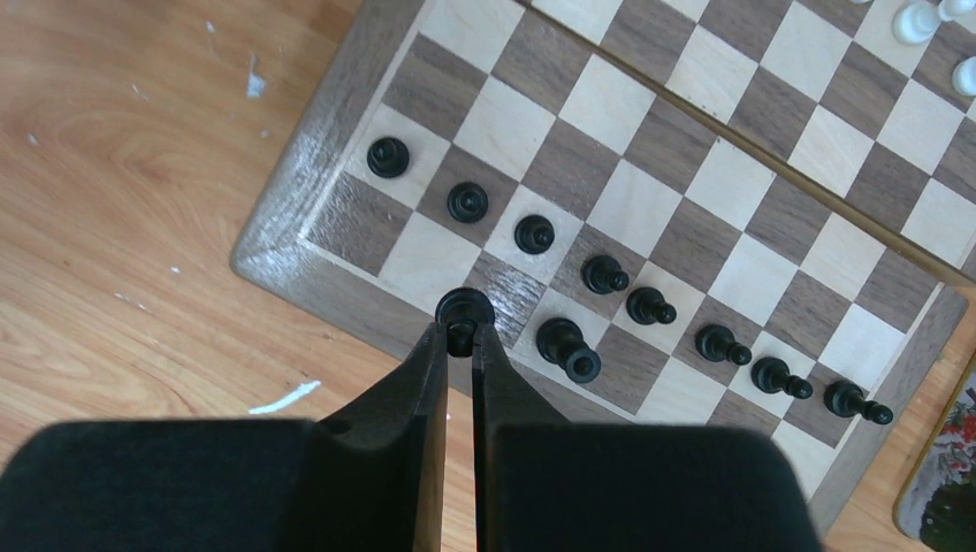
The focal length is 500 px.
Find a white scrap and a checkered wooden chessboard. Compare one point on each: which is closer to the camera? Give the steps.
White scrap: pixel (306, 388), depth ≈ 22.2 cm
Checkered wooden chessboard: pixel (517, 114), depth ≈ 19.2 cm
Depths: 19.2 < 22.2
Answer: checkered wooden chessboard
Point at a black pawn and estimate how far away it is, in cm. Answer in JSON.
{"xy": [564, 350], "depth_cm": 17.5}
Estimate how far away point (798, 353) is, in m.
0.214
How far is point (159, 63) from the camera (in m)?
0.203
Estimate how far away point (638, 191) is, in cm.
20.0
